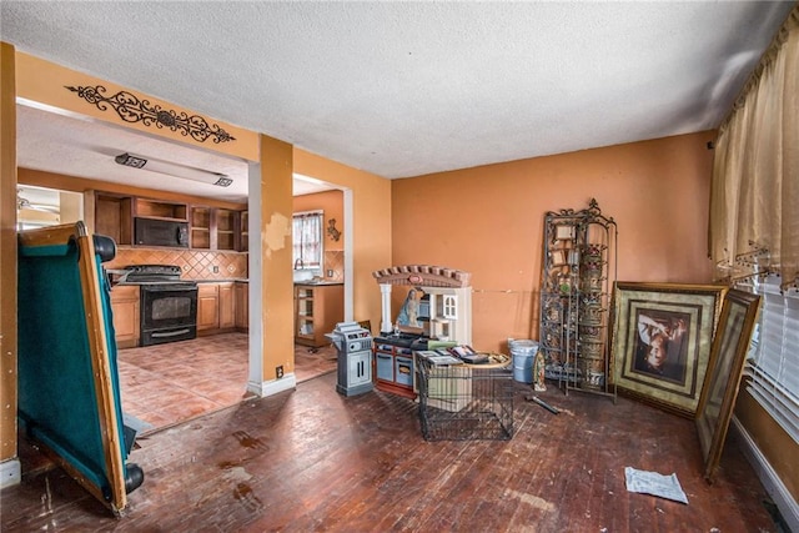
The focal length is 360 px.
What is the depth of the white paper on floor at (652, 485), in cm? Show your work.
Opposite edges: (624, 479), (685, 492)
Actual span ≈ 35.6 cm
Span in the image = √((685 - 624)² + (492 - 479)²) = 62 px
Distance = focal length × actual span / span in the image = 360 × 35.6 / 62 = 206.7 cm
